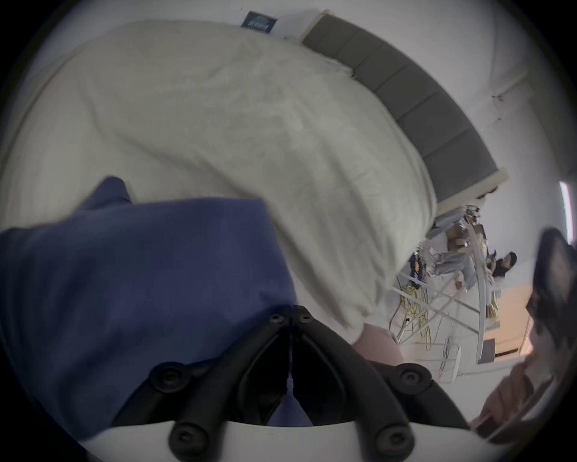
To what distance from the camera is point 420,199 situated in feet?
1.100

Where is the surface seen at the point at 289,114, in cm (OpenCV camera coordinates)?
(0.1, -14.9, 18.6)

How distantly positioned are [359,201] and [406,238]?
13.1 cm

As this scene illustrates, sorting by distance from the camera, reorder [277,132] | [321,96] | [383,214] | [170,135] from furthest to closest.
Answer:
[321,96] → [383,214] → [277,132] → [170,135]

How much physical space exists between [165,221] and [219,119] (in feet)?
0.350

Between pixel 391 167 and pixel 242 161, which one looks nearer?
pixel 242 161

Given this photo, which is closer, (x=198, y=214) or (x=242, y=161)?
(x=198, y=214)

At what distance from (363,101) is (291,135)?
0.423 metres

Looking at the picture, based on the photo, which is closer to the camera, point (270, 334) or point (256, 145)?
point (270, 334)

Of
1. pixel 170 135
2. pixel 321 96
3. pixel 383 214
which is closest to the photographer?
pixel 170 135

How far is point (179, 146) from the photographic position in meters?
0.104

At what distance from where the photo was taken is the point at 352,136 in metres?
0.262

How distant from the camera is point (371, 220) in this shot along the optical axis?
196mm

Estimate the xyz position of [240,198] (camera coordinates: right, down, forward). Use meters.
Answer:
(-0.036, -0.025, 0.124)

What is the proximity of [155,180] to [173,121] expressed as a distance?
64 millimetres

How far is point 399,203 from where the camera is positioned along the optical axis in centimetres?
26.1

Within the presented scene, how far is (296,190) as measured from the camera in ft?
0.498

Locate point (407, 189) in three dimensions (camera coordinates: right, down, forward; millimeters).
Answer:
(258, -90, 307)

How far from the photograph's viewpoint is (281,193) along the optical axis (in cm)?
14.2

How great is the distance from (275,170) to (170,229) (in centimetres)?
9.8

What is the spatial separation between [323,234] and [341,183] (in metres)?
0.075

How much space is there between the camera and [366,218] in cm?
19.2

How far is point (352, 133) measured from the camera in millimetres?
266
